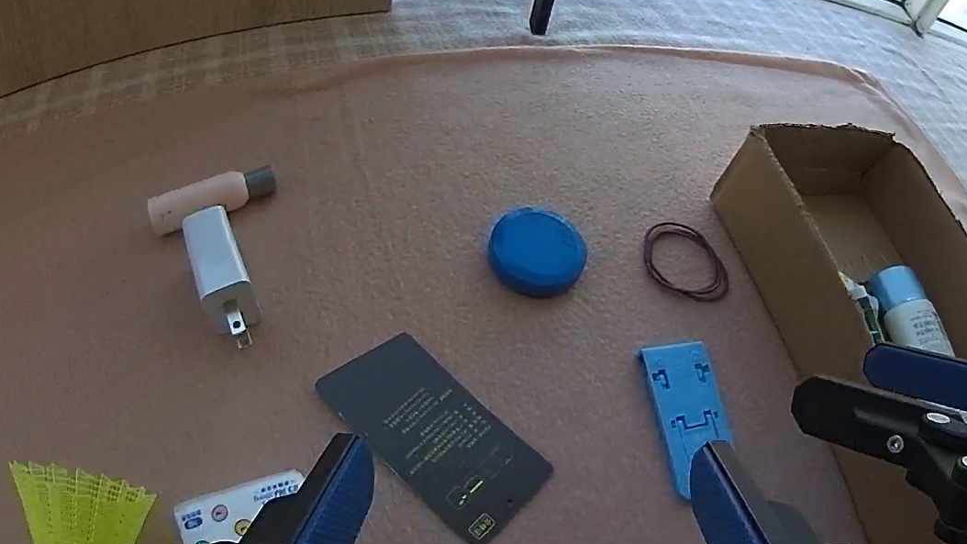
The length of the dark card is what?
about 0.097 m
